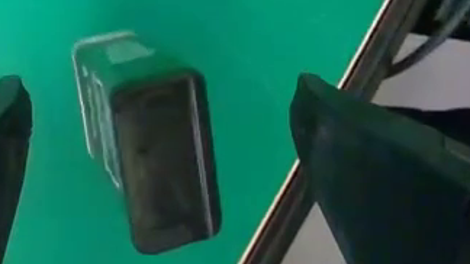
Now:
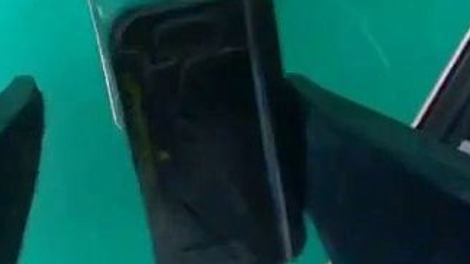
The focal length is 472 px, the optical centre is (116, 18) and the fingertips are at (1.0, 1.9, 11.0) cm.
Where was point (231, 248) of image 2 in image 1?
[179, 229]
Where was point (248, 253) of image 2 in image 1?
[188, 232]
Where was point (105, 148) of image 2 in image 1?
[78, 168]
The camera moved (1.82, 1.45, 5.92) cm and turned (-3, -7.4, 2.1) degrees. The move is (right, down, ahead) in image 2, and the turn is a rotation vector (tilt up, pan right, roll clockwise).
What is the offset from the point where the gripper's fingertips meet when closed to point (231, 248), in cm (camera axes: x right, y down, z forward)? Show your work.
In image 1: (179, 229)
Lens distortion: small
Corrected for the turn = (179, 229) rotated by (3, 7.4, -2.1) degrees = (248, 202)
Shift in y = 202 - 248 = -46 px
Pixels from centre = 202 - 18 = 184 px
Depth = (focal length × move down - pixels from centre × move ahead) / shift = (472 × 1.45 - 184 × 5.92) / (-46) = (684.4 - 1089.28) / (-46) = -404.88 / (-46) = 8.8 cm
Right of the camera = (x - centre x) × depth / focal length = (231 - 116) × 8.8 / 472 = 2.1 cm
Down from the camera = (y - centre y) × depth / focal length = (248 - 18) × 8.8 / 472 = 4.3 cm
Offset = (right, down, depth) - fingertips = (2.1, 4.3, 8.8) - (1.0, 1.9, 11.0) = (1.1, 2.4, -2.2) cm
Is that point where the fingertips would close? maybe
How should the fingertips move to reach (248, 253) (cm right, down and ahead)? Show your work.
In image 1: (188, 232)
Lens distortion: small
Corrected for the turn = (188, 232) rotated by (3, 7.4, -2.1) degrees = (257, 205)
Shift in y = 205 - 253 = -48 px
Pixels from centre = 205 - 18 = 187 px
Depth = (focal length × move down - pixels from centre × move ahead) / shift = (472 × 1.45 - 187 × 5.92) / (-48) = (684.4 - 1107.04) / (-48) = -422.64 / (-48) = 8.8 cm
Right of the camera = (x - centre x) × depth / focal length = (248 - 116) × 8.8 / 472 = 2.5 cm
Down from the camera = (y - centre y) × depth / focal length = (253 - 18) × 8.8 / 472 = 4.4 cm
Offset = (right, down, depth) - fingertips = (2.5, 4.4, 8.8) - (1.0, 1.9, 11.0) = (1.5, 2.5, -2.2) cm
Is that point where the fingertips would close? maybe
